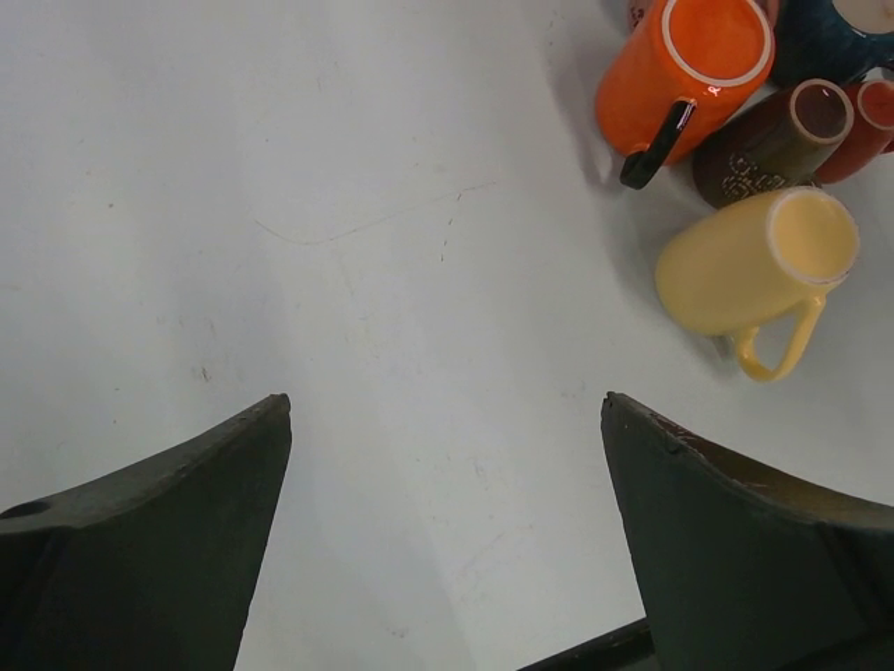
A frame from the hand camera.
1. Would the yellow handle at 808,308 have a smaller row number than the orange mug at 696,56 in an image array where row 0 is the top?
No.
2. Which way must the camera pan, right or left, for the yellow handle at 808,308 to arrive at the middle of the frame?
Right.
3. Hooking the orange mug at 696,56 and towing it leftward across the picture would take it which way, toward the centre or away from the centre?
Toward the centre.
